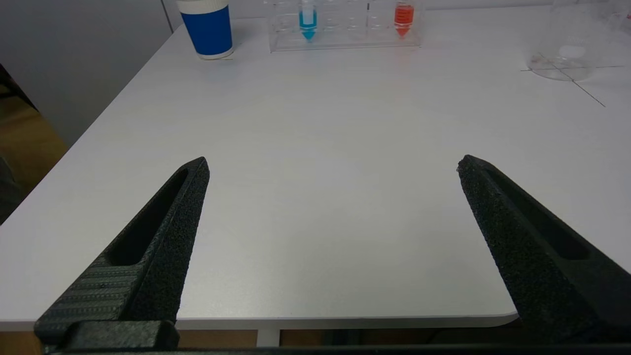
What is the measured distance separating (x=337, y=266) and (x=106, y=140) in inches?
11.94

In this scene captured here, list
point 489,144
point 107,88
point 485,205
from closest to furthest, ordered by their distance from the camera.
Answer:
point 485,205 < point 489,144 < point 107,88

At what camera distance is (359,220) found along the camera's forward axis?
262 mm

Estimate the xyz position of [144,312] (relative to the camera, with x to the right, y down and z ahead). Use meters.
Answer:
(-0.037, 0.031, 0.071)

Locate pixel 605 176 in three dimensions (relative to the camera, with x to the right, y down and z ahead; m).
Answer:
(0.263, 0.001, 0.283)

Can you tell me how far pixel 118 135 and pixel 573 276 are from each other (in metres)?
0.415

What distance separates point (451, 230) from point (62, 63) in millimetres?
941

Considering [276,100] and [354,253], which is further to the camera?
[276,100]

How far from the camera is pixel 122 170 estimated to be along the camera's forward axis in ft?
1.060

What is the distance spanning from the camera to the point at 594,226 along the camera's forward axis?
24.6 centimetres

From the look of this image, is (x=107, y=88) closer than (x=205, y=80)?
No

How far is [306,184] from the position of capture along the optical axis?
0.295 meters

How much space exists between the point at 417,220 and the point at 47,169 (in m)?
1.708

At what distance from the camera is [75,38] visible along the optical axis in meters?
0.725

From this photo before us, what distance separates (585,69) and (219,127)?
1.501 feet

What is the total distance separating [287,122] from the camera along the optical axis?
366 millimetres

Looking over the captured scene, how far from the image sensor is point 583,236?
24.1 centimetres

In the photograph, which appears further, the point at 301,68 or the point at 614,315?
the point at 301,68

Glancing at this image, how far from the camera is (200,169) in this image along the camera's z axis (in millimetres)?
113

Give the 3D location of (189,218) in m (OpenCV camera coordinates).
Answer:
(-0.039, 0.014, 0.101)

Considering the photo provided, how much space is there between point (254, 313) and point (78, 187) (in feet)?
0.750

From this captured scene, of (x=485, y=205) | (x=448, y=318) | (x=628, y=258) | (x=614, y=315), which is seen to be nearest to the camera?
(x=614, y=315)

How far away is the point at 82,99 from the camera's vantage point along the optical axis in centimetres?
84.3
